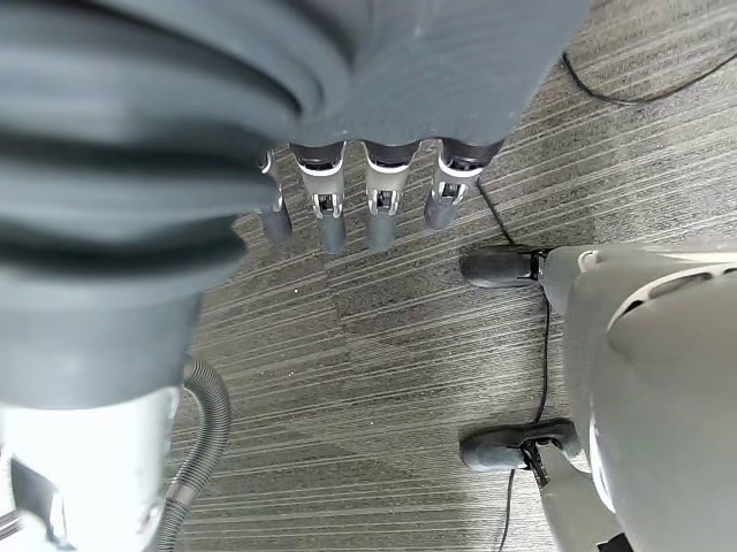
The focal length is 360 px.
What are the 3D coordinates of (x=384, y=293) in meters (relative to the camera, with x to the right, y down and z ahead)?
(0.059, -0.005, 0.654)

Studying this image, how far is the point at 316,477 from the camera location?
75.1cm

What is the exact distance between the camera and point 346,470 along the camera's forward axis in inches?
28.64

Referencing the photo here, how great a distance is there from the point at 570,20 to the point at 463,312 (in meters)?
0.58

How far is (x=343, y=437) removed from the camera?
0.72 meters

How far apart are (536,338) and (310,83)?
2.030 feet

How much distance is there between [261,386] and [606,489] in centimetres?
68.8

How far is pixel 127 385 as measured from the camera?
2.24 inches

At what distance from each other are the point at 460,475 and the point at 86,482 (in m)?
0.70

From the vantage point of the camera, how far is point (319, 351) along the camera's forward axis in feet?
2.33

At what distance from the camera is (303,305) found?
0.71 meters

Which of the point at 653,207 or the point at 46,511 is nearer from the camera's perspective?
the point at 46,511

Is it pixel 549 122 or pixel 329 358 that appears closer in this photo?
pixel 549 122

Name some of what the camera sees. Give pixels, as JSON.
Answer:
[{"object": "grey ribbed floor", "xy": [380, 346]}]

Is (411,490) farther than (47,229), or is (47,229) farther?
(411,490)

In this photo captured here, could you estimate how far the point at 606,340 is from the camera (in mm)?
171

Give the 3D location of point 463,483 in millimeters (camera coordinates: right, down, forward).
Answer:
(203, 340, 657)

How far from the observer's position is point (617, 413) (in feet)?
0.47
